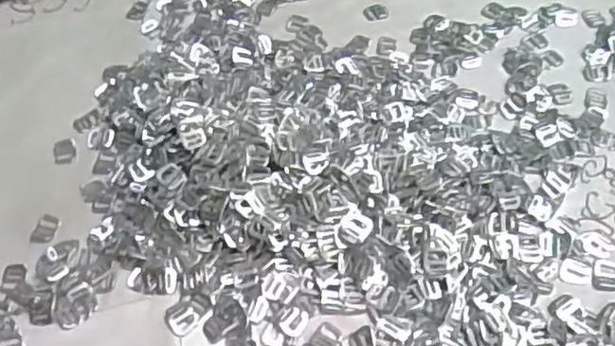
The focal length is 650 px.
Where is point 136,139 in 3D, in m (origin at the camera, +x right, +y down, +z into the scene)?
(-0.209, -0.040, 0.808)

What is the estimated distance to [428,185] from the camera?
69.8 cm

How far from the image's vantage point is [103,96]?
0.892 metres

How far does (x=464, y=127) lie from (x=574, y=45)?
0.225 m

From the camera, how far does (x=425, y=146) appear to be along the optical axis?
0.750 metres

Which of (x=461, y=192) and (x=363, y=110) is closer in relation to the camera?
(x=461, y=192)

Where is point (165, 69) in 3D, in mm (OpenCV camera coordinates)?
(-187, -136, 868)

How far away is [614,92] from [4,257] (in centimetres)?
76.1

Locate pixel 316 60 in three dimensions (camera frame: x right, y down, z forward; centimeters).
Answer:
(1.3, -15.2, 88.0)

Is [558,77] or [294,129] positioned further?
[558,77]

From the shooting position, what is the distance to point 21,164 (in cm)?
82.5

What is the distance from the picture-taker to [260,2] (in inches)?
39.27

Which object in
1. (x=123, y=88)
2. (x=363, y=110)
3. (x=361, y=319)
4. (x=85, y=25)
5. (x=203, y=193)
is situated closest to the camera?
(x=361, y=319)

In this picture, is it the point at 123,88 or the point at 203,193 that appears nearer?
the point at 203,193

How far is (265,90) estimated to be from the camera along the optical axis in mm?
809

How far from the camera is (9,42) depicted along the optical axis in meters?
0.998

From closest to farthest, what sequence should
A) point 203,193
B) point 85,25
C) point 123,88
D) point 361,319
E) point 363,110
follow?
point 361,319 < point 203,193 < point 363,110 < point 123,88 < point 85,25

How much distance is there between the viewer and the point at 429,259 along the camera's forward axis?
25.68 inches

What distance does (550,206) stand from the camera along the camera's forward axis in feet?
2.313

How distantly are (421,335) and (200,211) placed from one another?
0.265 metres

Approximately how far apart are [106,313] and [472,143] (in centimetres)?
45.2

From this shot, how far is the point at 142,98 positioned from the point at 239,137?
172 mm

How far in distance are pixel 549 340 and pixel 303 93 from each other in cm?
39.6
